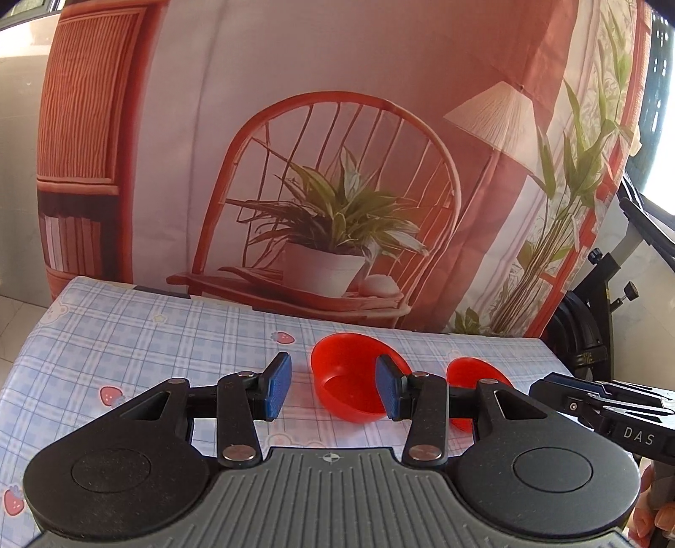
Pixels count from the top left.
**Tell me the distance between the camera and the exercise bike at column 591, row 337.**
27.7in

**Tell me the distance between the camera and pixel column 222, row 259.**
19.3in

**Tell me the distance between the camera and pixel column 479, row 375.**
15.4in

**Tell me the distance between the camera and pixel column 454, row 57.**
14.2in

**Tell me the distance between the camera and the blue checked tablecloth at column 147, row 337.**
12.8in

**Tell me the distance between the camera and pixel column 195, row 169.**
15.7in

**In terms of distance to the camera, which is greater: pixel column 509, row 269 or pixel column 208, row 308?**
Pixel column 509, row 269

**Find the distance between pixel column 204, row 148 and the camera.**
15.2in

